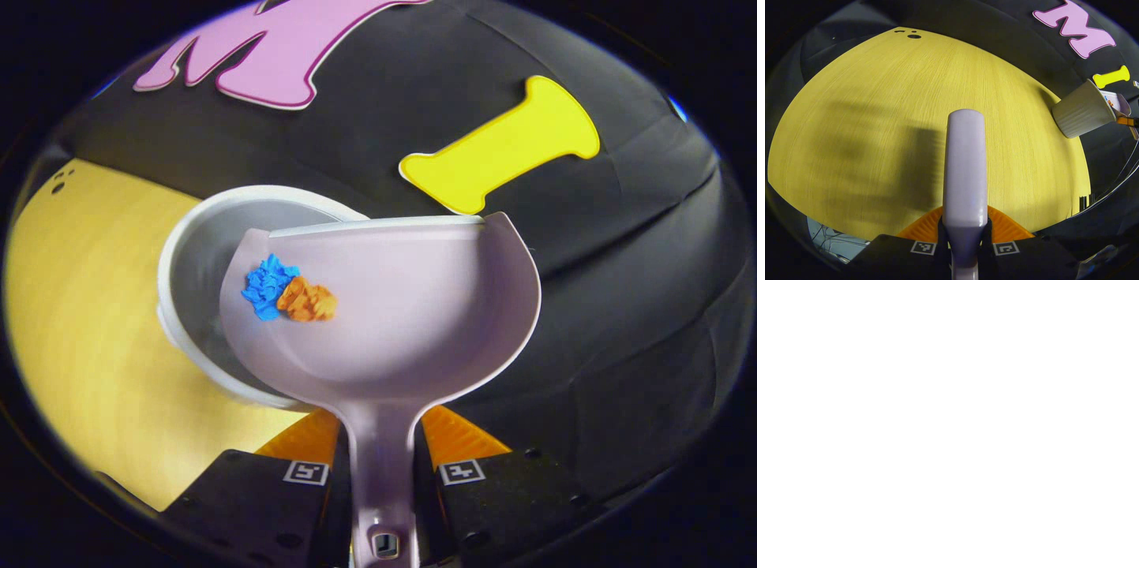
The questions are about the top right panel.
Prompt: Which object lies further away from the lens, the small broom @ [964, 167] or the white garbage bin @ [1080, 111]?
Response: white garbage bin

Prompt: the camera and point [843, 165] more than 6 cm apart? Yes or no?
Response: Yes.

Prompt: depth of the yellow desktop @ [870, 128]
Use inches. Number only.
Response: 6.8

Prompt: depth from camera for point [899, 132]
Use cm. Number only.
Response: 18.8

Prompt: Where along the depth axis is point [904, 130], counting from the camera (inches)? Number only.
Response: 7.6

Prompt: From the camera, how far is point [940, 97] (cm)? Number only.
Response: 24.7

